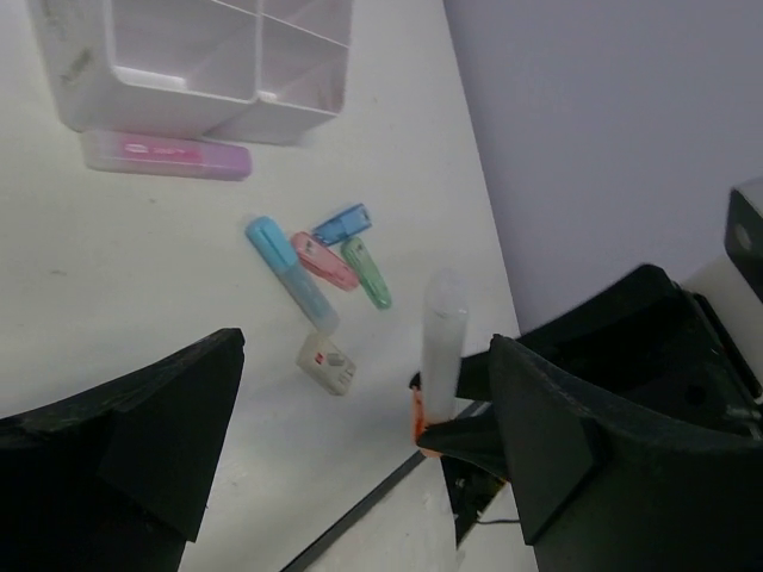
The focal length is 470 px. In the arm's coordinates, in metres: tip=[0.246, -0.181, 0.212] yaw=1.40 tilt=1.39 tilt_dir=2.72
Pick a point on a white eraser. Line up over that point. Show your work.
White eraser: pixel (318, 358)
Spot straight below the gripper: (88, 395)
Offset right in the image ~ 0.163 m
Offset up in the image ~ 0.051 m
Image right, in the arm's axes = (cos(yaw), sin(yaw)) = (cos(1.40), sin(1.40)) = (0.170, 0.985)
Image up, in the arm's axes = (-sin(yaw), cos(yaw)) = (-0.985, 0.170)
Move = offset right * image right + offset up * image up = 0.163 * (0.170, 0.985) + 0.051 * (-0.985, 0.170) = (-0.023, 0.169) m
New position = tip + move = (0.246, -0.181) + (-0.023, 0.169) = (0.223, -0.012) m
Length of the move = sqrt((-0.023)**2 + 0.169**2) = 0.171 m
Lined up before the move (within 0.02 m)? 0.171 >= 0.02, so no
